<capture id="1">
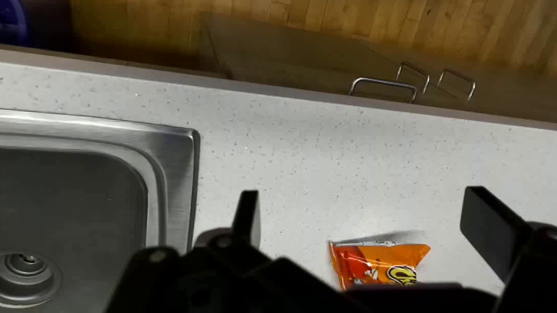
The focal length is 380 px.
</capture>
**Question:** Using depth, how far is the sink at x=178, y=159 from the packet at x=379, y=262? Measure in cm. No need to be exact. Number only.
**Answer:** 27

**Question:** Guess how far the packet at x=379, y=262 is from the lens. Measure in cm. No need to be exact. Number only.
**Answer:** 46

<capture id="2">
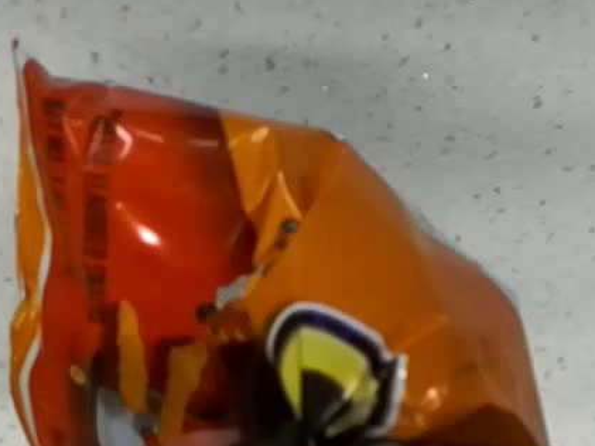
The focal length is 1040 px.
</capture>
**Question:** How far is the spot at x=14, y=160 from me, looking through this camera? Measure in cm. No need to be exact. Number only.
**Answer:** 28

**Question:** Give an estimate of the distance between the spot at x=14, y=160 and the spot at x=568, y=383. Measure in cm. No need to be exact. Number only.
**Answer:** 21

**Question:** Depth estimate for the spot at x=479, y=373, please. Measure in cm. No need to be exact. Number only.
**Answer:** 14

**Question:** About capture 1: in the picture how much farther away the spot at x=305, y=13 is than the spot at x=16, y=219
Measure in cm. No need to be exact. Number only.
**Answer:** 67

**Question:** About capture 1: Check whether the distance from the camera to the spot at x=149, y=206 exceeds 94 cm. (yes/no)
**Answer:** no

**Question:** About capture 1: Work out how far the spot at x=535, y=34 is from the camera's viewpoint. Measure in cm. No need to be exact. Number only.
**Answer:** 142

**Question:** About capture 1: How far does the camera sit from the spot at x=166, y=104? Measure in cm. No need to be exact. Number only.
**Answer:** 35

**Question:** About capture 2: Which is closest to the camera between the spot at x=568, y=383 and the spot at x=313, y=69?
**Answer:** spot at x=313, y=69

